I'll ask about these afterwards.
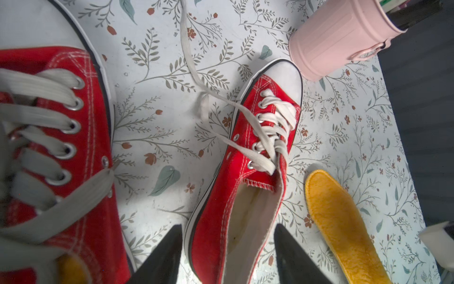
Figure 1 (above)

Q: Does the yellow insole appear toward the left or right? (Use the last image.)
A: right
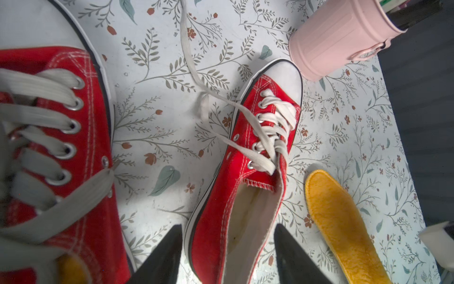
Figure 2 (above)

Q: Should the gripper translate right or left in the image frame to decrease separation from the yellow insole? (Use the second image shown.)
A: right
